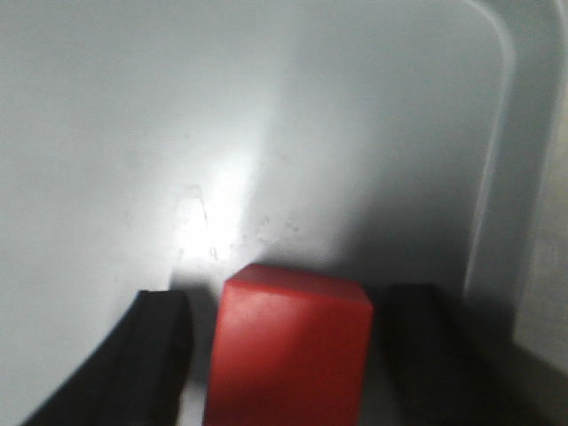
The camera sees the surface at 524,288 at a depth of 5.0 inches.
Between the surface at 520,170 and the surface at 92,378, the distance is 4.9 inches.
From the viewpoint of this photo, the surface at 92,378 is 3.0 inches away.
Along the camera's viewing axis, the surface at 11,51 is 6.2 inches out.
The estimated distance from the surface at 318,327 to the surface at 11,51 is 5.7 inches.
From where the picture was taken, the surface at 528,94 is about 5.4 inches away.
Of the surface at 520,170 and the surface at 318,327, the camera is farther from the surface at 520,170.
The surface at 282,393 appears at a camera distance of 3.8 inches.
